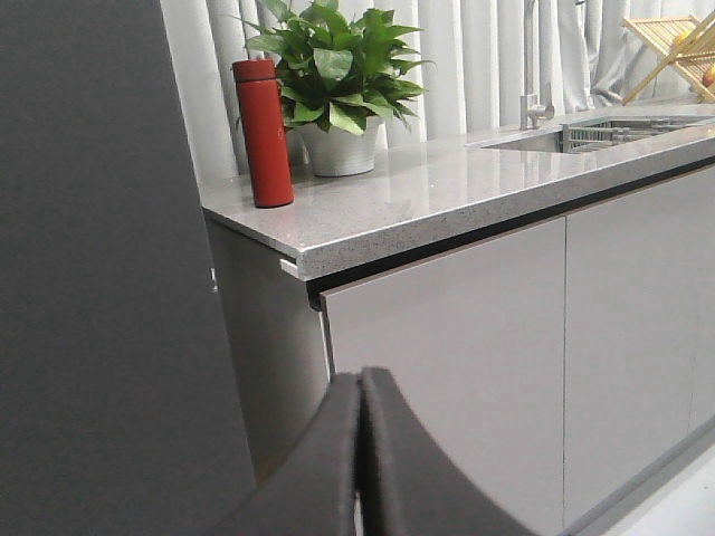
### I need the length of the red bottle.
22.4 cm, roughly.

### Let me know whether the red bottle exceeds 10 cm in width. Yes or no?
No.

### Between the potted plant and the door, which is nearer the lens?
The door, by the look of it.

